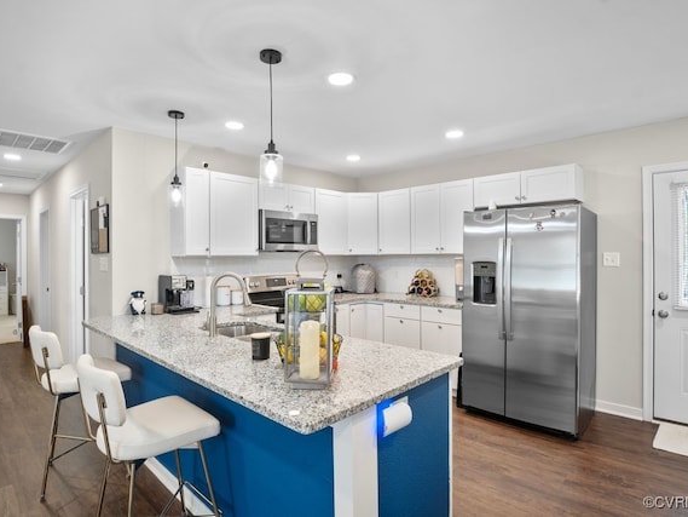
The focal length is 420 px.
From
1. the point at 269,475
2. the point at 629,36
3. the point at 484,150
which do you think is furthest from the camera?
the point at 484,150

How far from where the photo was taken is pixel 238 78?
8.09 ft

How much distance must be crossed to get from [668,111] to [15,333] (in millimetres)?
9257

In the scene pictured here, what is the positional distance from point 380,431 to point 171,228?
294cm

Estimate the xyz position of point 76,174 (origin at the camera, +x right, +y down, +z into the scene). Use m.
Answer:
(-2.78, -0.87, 4.25)

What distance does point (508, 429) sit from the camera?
3391 mm

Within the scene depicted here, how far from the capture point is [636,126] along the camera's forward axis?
3.55 m

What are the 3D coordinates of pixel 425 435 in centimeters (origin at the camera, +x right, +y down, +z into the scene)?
(35, 76, 180)

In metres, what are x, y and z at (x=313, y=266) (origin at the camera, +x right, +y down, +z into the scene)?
(-0.38, 0.10, 5.14)

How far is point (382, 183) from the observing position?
5.46 meters

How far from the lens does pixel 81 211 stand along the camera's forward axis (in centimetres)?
449

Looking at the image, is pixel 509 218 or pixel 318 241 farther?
pixel 318 241

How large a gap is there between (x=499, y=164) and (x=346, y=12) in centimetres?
297

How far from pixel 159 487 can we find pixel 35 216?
5.56m

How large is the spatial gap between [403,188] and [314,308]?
3.94 m

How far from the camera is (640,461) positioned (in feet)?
9.23

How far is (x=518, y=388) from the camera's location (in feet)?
11.2

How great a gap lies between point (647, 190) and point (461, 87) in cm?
198

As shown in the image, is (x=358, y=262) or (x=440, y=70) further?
(x=358, y=262)

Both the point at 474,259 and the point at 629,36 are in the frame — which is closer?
the point at 629,36

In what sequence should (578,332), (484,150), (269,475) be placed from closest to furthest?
1. (269,475)
2. (578,332)
3. (484,150)

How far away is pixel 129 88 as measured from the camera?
260 cm

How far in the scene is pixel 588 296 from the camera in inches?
136
